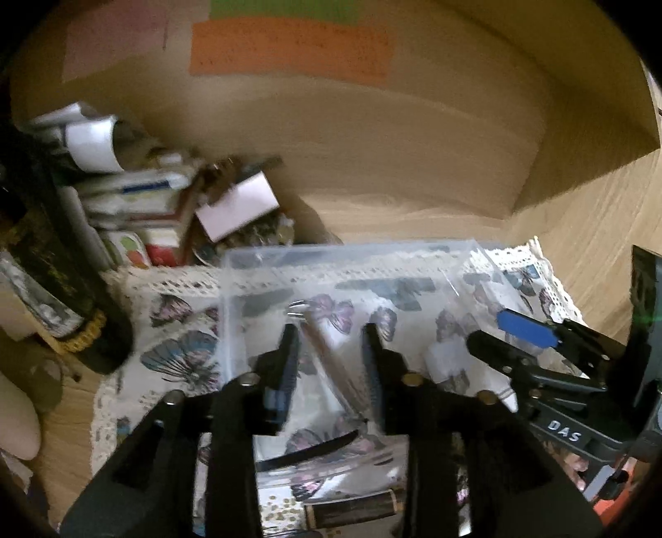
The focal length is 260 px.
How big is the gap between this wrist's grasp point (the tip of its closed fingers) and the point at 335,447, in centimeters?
9.4

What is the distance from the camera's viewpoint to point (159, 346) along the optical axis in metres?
0.175

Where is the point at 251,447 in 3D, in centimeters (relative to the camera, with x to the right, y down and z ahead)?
(-2.0, 4.5, 5.0)

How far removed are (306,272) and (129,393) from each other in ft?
0.681

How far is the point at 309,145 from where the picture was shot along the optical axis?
258mm

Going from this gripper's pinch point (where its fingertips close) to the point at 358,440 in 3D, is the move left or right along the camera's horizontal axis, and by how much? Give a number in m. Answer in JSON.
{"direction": "right", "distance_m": 0.021}

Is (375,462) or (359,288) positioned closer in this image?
(375,462)

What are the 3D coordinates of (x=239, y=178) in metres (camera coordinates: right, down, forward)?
(-0.080, -0.079, 0.204)

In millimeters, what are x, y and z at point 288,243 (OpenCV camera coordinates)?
(-43, -24, 252)

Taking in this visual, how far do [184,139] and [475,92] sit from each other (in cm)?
35.3

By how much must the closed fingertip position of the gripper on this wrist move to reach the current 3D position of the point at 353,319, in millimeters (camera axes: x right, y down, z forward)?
(22, 16, 115)

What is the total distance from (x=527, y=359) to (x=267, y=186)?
23.5cm

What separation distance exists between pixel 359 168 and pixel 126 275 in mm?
275

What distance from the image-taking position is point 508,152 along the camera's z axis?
0.989ft

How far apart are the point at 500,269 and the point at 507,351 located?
273 millimetres

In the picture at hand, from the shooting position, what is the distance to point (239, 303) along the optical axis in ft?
0.743

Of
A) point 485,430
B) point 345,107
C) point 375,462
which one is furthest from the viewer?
point 345,107

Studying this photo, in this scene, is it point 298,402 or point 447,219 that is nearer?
point 298,402

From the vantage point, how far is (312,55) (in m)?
0.185

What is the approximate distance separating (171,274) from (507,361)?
0.261m

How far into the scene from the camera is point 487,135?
0.913ft

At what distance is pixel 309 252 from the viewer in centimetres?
20.4

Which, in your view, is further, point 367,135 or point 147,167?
point 367,135

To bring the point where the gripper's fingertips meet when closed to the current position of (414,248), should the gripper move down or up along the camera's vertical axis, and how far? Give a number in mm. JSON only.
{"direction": "up", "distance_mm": 53}

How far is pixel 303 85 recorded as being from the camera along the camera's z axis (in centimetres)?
20.7

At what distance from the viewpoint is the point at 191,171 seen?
6.69 inches

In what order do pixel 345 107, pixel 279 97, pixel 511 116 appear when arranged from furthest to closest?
1. pixel 511 116
2. pixel 345 107
3. pixel 279 97
